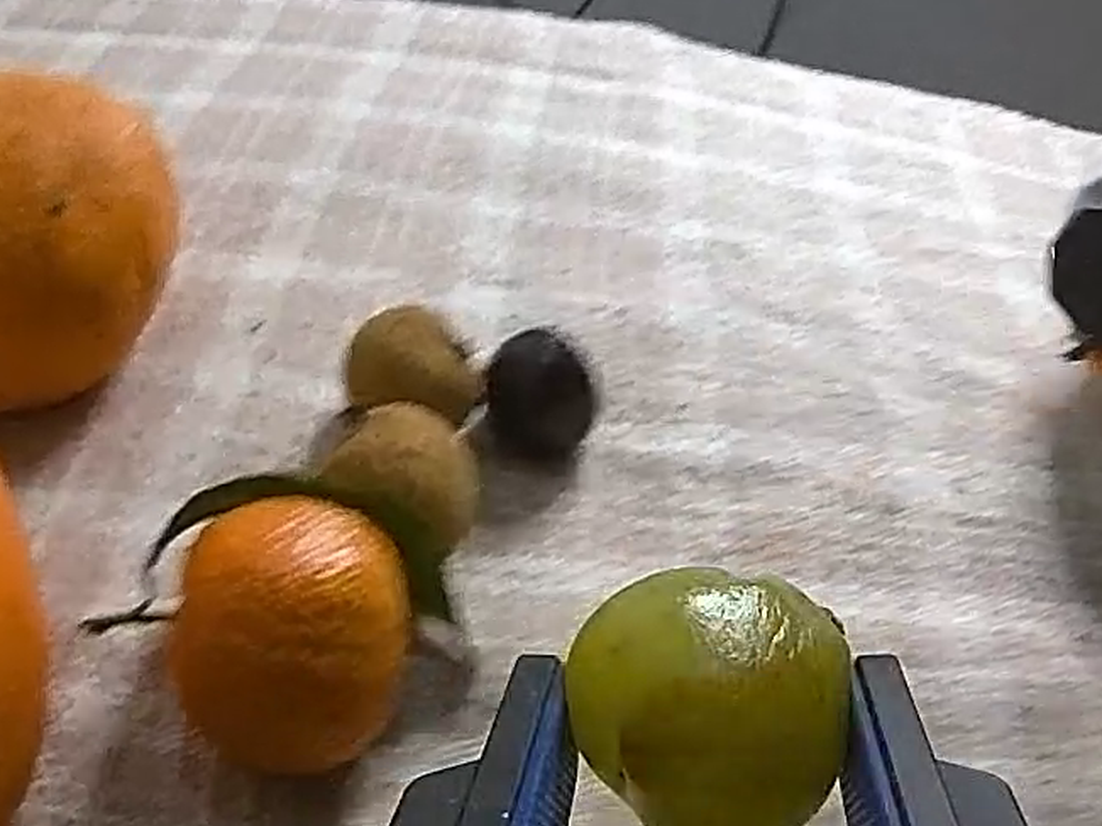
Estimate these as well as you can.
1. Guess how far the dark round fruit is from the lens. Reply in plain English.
About 19.2 cm from the camera.
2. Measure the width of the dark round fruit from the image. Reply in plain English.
Somewhere near 2.2 cm.
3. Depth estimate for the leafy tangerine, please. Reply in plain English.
Close to 12.1 cm.
